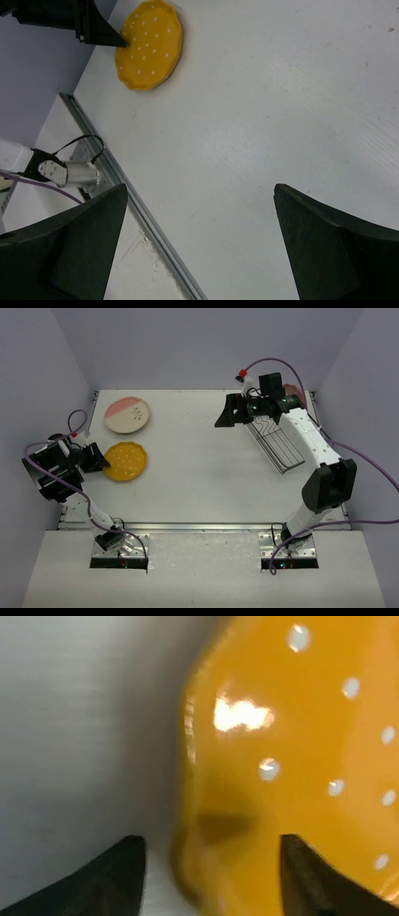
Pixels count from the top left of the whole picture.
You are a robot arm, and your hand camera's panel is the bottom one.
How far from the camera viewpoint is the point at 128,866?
13.0 cm

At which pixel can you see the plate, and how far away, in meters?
(397, 697), 0.167 meters

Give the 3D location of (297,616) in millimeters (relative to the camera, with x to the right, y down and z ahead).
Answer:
(28, -42, 138)

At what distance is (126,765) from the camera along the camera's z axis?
143 millimetres

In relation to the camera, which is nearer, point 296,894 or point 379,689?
point 296,894

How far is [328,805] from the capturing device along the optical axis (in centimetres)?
17.4

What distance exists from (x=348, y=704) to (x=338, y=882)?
0.08 metres

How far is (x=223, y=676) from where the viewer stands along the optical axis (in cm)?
13.5

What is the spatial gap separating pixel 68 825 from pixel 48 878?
0.062 feet

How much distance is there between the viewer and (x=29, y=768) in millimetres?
132

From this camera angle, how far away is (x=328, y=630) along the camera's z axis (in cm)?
14.4

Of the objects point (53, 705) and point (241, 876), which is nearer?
point (53, 705)

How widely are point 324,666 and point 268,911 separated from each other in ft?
0.30

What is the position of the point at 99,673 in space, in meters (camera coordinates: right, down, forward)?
(-0.026, -0.024, 0.129)

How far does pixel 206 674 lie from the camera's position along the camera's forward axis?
0.13 metres

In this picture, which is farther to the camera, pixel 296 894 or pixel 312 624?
pixel 312 624

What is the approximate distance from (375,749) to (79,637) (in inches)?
4.28

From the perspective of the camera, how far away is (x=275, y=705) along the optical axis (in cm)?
14.7
